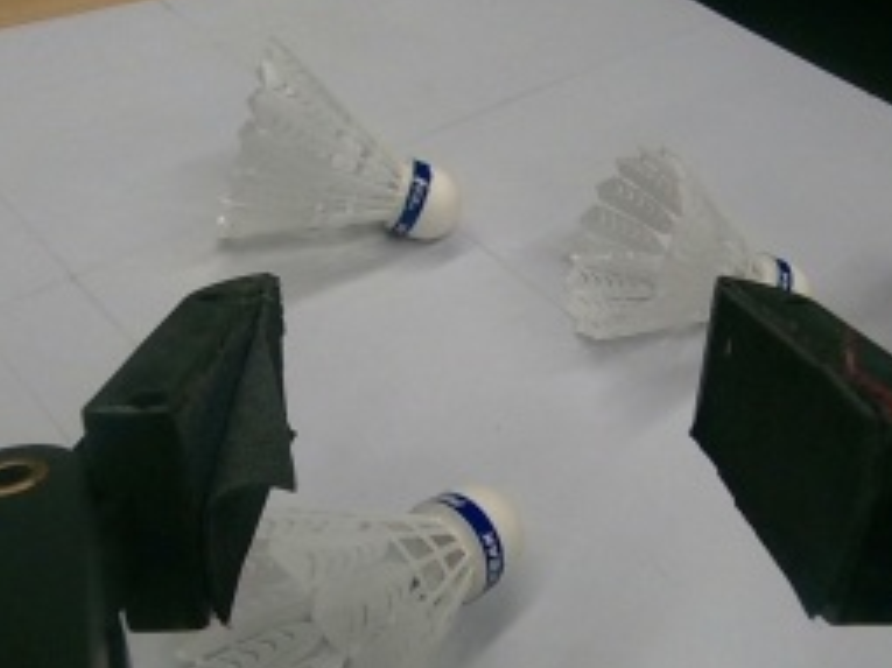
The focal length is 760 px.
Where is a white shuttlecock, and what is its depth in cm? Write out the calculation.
Location: (659, 239)
Endpoints: (645, 150), (694, 322)
Size in the image = sqrt((694 - 645)**2 + (322 - 150)**2) = 179 px
Actual size ~ 5.8 cm
Distance = focal length * actual size / size in the image = 760 * 5.8 / 179 = 24.6 cm
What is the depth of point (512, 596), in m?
0.19
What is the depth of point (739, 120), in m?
0.37
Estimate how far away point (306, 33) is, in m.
0.36
